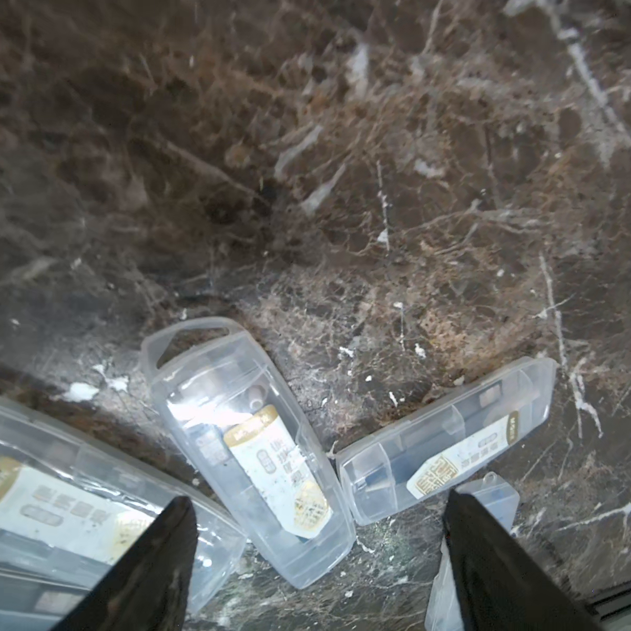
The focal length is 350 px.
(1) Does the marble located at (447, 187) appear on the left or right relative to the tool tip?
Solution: right
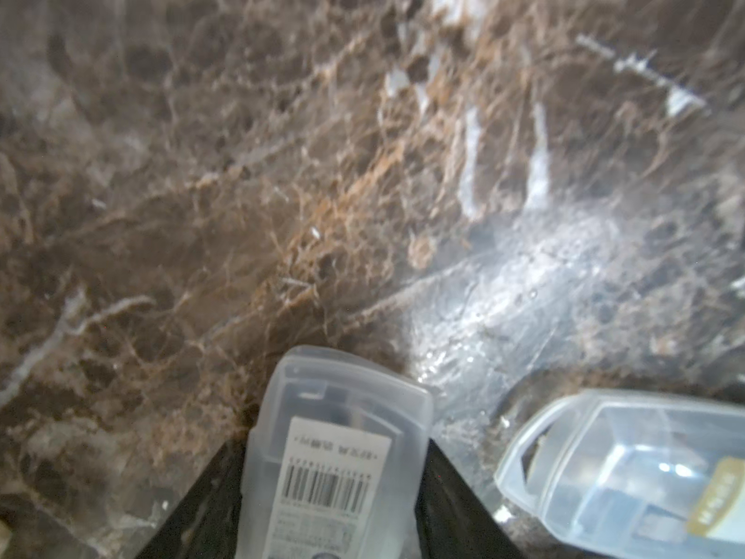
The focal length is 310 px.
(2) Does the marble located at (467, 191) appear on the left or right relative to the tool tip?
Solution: right
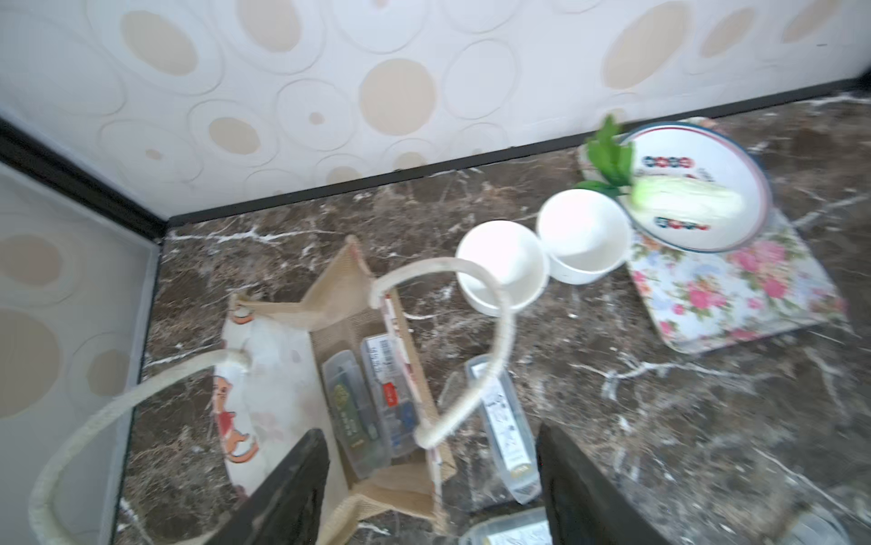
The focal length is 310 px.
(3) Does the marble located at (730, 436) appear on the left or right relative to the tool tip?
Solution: right
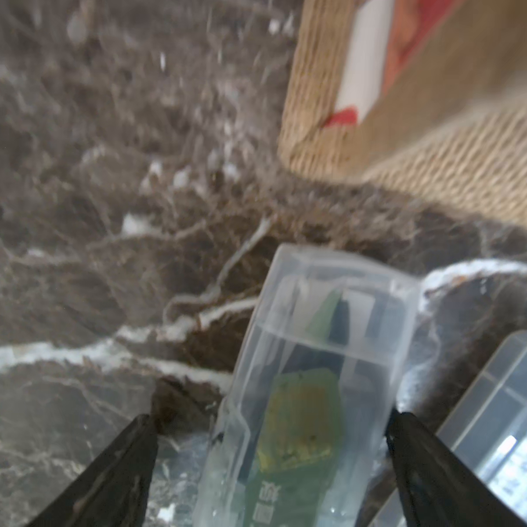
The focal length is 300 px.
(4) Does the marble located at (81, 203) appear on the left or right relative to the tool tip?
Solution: left
